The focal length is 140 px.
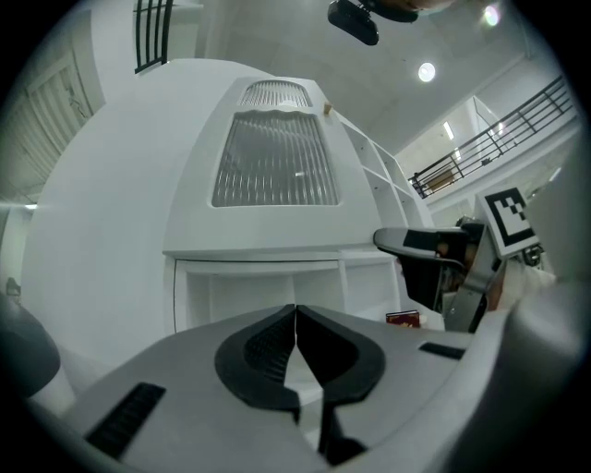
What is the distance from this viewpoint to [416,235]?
0.119m

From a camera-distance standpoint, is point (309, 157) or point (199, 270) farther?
point (309, 157)

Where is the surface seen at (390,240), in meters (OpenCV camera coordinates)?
(0.113, 0.006, 0.145)

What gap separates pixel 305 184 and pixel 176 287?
0.231 meters

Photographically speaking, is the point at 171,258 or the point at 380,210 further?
the point at 380,210

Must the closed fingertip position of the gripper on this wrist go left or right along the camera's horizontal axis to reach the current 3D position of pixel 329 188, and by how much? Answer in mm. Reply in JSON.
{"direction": "right", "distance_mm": 44}

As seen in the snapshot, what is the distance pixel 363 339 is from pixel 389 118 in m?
6.310

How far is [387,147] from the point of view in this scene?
14.208 ft

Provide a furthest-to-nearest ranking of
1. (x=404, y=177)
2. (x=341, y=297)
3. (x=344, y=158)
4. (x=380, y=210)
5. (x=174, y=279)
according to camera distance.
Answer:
(x=404, y=177) > (x=380, y=210) > (x=341, y=297) > (x=344, y=158) > (x=174, y=279)

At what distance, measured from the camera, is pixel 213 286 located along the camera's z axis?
1.144 ft

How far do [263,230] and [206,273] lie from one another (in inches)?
4.20

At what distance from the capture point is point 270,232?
0.157m

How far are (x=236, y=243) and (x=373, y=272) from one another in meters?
0.741

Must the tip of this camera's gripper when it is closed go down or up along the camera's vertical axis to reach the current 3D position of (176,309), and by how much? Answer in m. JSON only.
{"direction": "down", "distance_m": 0.043}

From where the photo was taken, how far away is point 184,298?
0.476 ft

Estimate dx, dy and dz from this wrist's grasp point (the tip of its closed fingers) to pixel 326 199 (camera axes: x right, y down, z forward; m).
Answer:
(0.038, -0.106, 0.083)

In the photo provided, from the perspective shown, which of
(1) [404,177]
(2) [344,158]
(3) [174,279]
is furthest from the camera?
(1) [404,177]

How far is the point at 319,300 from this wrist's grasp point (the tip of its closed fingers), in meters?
0.230

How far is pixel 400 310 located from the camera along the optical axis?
0.686m

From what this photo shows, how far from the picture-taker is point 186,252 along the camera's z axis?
14.3 cm

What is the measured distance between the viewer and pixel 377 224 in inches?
7.17

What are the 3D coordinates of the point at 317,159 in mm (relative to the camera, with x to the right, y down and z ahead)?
(38, -130, 217)

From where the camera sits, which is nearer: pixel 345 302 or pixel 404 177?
pixel 345 302

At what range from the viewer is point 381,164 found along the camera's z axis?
0.570 m

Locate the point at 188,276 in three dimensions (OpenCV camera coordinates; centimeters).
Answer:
(-14.7, 5.7, 16.3)

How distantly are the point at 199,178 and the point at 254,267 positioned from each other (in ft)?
0.504

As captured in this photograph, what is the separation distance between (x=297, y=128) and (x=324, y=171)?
0.395 ft
